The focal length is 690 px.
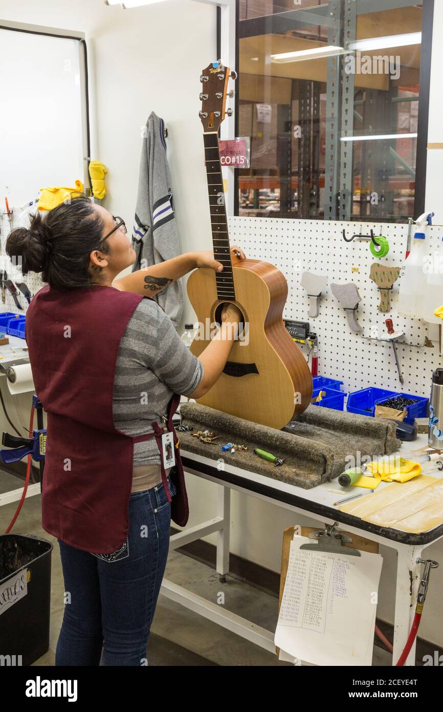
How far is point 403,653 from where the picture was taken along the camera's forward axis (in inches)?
61.1

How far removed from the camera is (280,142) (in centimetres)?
260

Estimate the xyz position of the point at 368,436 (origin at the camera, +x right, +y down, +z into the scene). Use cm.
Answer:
(41, 22, 192)

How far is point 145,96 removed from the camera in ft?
9.54

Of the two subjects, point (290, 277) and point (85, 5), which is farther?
point (85, 5)

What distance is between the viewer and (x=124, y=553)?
153 cm

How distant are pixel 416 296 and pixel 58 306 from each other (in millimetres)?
1088

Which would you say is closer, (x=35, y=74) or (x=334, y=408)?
(x=334, y=408)

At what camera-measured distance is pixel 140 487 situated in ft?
5.08

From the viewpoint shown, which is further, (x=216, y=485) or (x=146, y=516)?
(x=216, y=485)

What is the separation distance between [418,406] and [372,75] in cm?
109

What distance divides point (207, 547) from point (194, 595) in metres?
0.73

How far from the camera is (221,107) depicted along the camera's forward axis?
6.34 feet

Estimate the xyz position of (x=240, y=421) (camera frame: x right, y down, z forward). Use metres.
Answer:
(0.06, 0.19, 1.98)

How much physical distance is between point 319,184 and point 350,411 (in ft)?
2.74

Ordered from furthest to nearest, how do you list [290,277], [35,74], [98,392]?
[35,74] → [290,277] → [98,392]

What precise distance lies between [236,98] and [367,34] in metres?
0.56

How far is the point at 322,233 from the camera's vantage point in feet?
7.54

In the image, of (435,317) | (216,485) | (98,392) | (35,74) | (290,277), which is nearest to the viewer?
(98,392)

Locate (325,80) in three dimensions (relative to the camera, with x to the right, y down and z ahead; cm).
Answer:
(35, -93, 234)

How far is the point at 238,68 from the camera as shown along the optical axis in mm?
2557

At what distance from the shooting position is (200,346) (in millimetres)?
2129
